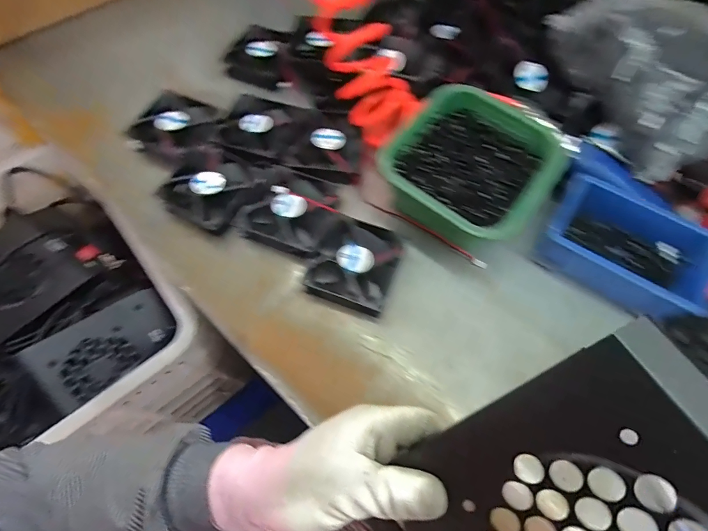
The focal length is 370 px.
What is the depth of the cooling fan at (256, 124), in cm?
47.1
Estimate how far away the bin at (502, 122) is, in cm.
41.5
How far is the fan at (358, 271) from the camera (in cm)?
39.4
